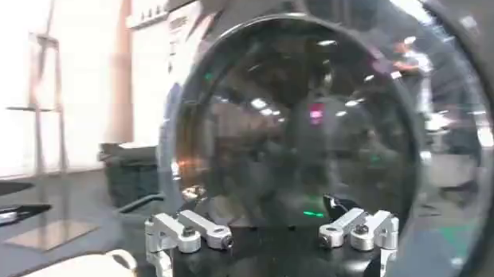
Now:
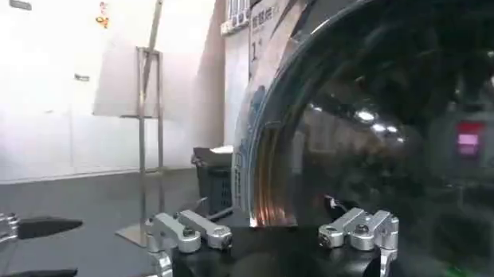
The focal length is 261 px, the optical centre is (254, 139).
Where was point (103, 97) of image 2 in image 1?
out of view
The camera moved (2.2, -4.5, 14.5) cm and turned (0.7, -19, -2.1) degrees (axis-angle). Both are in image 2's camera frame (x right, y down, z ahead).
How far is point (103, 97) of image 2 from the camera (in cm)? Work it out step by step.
In image 1: out of view, so can't triangulate
Estimated depth: about 128.6 cm
